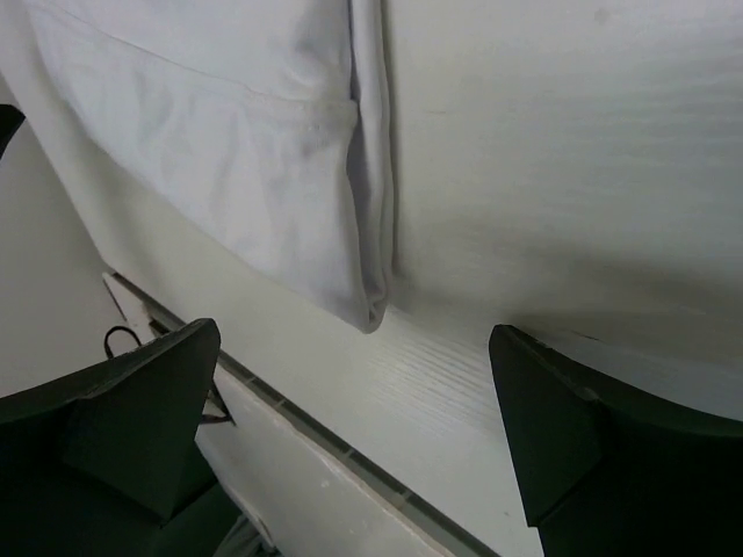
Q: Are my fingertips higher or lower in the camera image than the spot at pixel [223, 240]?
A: lower
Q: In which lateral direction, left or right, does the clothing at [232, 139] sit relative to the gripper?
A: left
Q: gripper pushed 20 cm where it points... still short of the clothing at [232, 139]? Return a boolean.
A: false
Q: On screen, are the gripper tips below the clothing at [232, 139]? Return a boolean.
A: true
